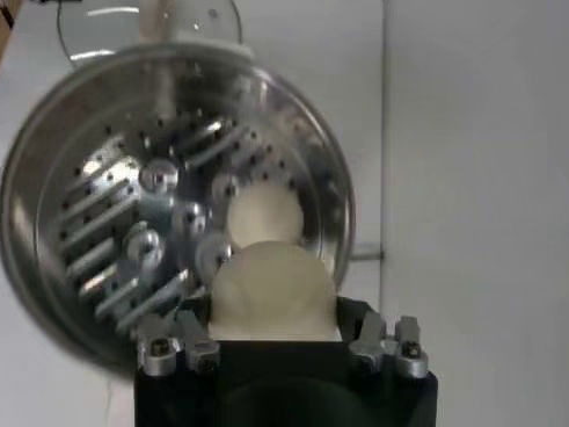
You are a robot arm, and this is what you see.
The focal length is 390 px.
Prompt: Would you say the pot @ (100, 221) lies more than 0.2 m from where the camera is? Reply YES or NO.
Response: YES

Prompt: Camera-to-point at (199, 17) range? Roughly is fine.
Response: approximately 0.63 m

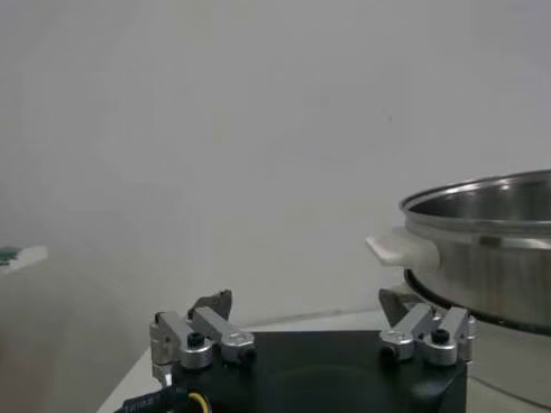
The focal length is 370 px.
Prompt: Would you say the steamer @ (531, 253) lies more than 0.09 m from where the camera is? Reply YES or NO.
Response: YES

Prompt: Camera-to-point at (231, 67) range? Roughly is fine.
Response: approximately 0.62 m

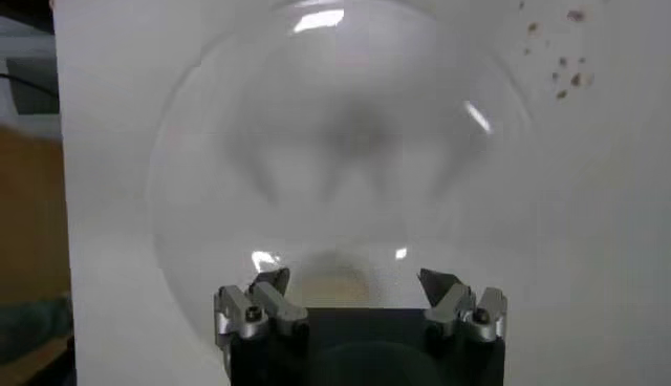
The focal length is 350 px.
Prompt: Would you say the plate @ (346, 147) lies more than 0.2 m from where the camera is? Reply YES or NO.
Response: YES

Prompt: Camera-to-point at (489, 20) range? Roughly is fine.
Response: approximately 0.30 m

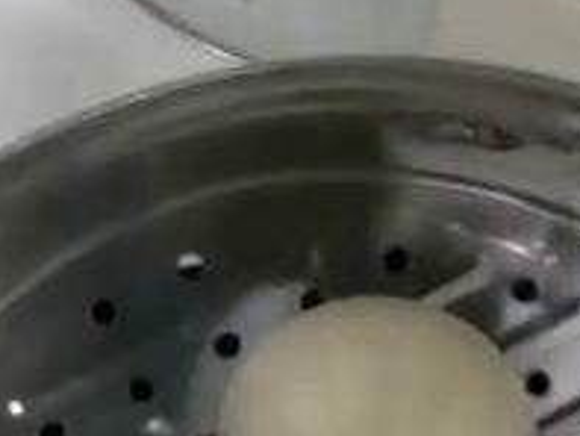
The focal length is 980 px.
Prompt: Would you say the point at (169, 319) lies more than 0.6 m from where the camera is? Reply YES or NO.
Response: NO

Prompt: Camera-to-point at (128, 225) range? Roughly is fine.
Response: approximately 0.24 m

